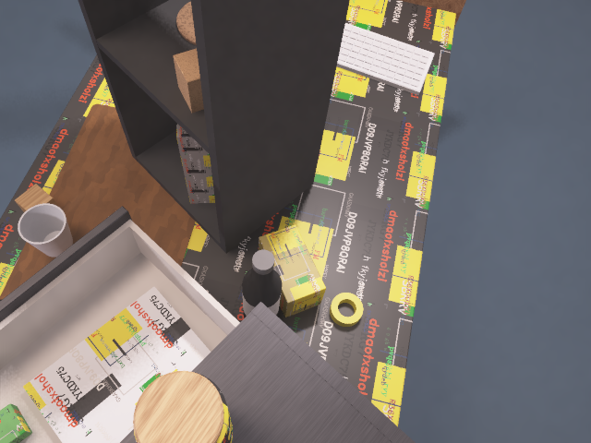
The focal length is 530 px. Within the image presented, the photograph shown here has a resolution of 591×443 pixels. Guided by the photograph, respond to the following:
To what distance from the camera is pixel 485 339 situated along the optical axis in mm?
1693

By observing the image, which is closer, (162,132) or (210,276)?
(210,276)

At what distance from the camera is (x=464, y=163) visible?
2011 millimetres

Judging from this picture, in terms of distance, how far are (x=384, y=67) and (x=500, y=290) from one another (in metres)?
0.966

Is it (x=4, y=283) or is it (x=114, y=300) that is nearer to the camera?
(x=114, y=300)

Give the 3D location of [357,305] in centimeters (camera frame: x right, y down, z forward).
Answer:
(10.8, 14.6, 91.1)

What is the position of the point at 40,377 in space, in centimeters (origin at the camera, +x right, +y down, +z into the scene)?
(-33.1, 20.3, 68.2)

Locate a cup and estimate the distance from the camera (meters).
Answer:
(45,228), 0.930 meters

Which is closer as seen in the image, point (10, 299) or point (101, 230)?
point (10, 299)

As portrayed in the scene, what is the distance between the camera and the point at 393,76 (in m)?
1.169

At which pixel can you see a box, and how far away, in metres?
(294, 270), 0.866 metres

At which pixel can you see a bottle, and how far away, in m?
(261,283), 0.744 m

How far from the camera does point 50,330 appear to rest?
724 millimetres

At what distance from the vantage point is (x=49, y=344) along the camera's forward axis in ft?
2.347

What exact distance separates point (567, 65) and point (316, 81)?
2.004 metres

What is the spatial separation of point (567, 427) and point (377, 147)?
112.4cm

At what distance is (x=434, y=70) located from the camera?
47.60 inches

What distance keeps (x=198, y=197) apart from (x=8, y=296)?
1.292ft

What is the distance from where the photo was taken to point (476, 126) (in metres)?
2.100

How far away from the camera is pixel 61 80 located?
6.730ft
